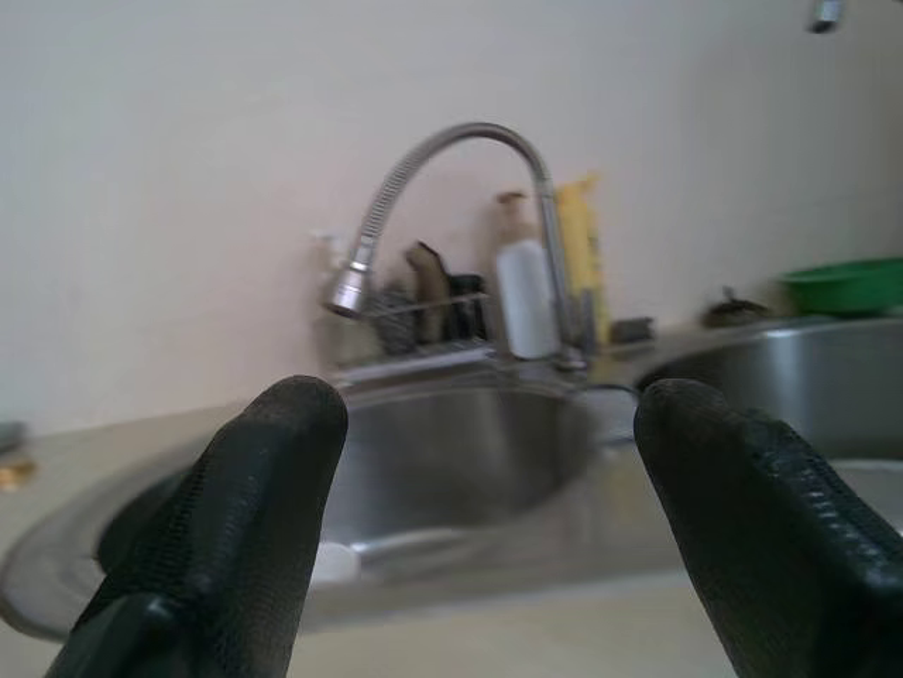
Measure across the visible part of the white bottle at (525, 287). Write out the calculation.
True size ~ 18.6 cm
Edge pixels: (512, 192), (535, 358)
Apparent size = sqrt((535 - 512)**2 + (358 - 192)**2) = 168 px
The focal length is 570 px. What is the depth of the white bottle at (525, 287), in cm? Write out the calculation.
Distance from the camera = focal length * true size / apparent size = 570 * 18.6 / 168 = 63.1 cm
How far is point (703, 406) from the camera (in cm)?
8.7
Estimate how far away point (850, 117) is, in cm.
77.2
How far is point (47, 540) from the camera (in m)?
0.375
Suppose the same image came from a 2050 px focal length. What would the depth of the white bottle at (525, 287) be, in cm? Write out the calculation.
Distance from the camera = focal length * true size / apparent size = 2050 * 18.6 / 168 = 227.0 cm
